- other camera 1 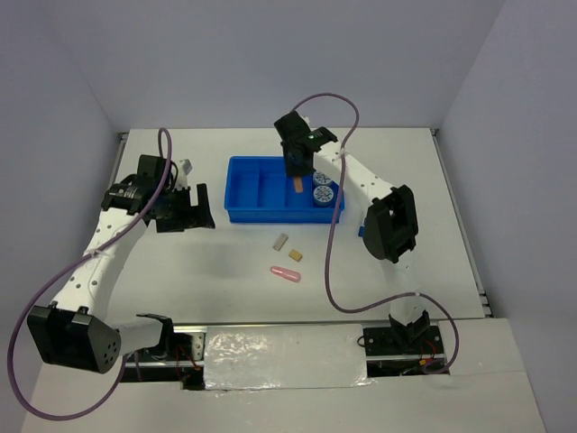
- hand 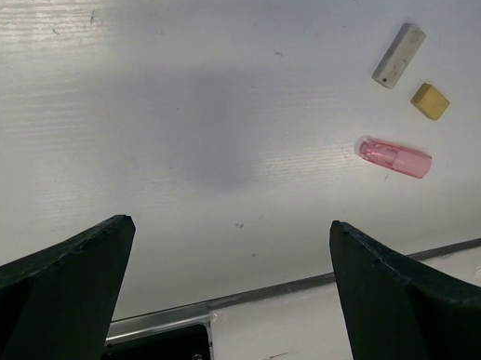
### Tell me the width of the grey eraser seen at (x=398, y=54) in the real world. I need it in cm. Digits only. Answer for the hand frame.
2.4

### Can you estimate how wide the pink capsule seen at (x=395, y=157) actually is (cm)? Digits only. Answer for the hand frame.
2.6

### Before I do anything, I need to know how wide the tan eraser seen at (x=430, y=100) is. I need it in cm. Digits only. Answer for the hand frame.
2.5

